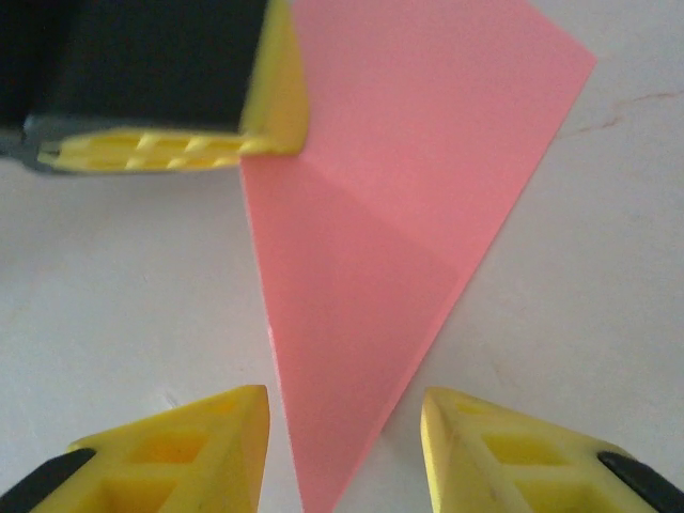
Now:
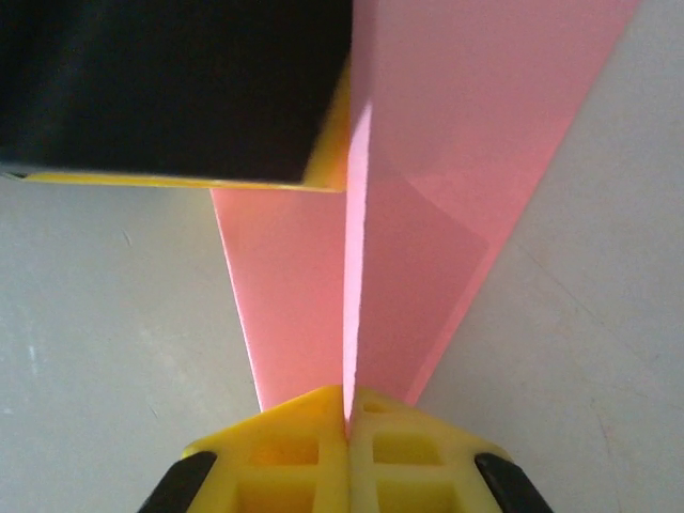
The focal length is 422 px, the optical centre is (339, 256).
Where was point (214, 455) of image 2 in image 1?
on the gripper
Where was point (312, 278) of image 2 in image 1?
[279, 287]
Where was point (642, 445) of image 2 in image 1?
[525, 375]
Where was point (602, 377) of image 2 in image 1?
[491, 330]
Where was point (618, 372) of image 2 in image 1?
[501, 325]
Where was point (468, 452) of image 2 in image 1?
on the gripper
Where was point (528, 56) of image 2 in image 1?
[410, 119]
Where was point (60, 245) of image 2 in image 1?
[96, 289]
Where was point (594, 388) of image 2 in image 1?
[487, 339]
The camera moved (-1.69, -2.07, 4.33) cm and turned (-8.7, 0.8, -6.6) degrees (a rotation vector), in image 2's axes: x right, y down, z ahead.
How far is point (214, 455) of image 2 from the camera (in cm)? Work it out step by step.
Same point in image 1: it moves with the camera, so can't triangulate
Depth by eye ~ 6.3 cm
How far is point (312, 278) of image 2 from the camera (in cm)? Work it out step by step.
Same point in image 1: (279, 287)
Lens distortion: small
Corrected for the turn = (279, 287) rotated by (8.7, -0.8, 6.6) degrees = (273, 215)
Shift in y = 215 - 278 = -63 px
Pixels from centre = 215 - 256 = -41 px
Depth = (focal length * move down - pixels from centre * move ahead) / shift = (422 * (-2.07) - (-41) * 4.33) / (-63) = (-873.54 - (-177.53)) / (-63) = -696.01 / (-63) = 11.0 cm
